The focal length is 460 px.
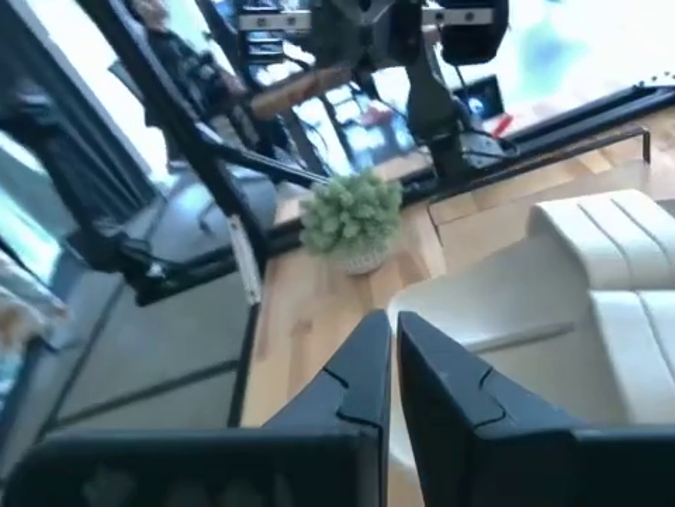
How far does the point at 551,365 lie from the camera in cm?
28.6

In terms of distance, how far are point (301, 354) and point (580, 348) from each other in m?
0.41

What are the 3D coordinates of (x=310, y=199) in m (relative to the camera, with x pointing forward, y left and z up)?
(0.699, 0.040, 0.081)

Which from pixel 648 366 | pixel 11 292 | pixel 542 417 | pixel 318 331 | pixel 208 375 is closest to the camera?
pixel 542 417

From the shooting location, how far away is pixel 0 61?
3.30m

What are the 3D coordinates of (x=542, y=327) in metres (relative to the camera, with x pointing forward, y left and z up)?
(0.311, -0.142, -0.051)

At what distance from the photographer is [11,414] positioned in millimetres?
2526

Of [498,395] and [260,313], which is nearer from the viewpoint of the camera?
[498,395]

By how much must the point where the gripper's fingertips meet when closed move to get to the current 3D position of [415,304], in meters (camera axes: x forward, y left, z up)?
(0.265, -0.048, -0.023)

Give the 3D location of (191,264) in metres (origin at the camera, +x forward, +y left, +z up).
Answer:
(0.974, 0.301, -0.022)

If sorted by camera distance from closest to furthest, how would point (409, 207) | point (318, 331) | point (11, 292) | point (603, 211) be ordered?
point (603, 211), point (318, 331), point (409, 207), point (11, 292)

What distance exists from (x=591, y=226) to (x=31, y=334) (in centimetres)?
338.3

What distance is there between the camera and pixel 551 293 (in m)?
0.33

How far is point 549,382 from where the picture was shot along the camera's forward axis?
0.916 ft

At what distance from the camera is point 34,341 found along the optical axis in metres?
2.93

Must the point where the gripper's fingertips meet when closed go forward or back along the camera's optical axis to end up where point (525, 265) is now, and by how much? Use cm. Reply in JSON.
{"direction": "forward", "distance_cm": 25.0}

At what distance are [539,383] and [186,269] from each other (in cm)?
81.1

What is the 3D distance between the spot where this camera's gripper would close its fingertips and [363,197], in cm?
55.2

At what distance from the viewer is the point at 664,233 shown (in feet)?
0.90

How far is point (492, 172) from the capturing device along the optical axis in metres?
0.75

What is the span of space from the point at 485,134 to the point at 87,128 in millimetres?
3670

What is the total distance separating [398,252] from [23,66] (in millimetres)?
3771

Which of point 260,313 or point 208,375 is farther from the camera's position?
point 208,375

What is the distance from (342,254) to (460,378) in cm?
58.7

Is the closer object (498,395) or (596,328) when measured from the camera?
(498,395)

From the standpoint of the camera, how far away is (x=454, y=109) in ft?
2.22

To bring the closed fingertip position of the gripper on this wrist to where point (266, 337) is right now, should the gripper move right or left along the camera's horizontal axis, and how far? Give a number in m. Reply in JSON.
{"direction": "left", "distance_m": 0.123}
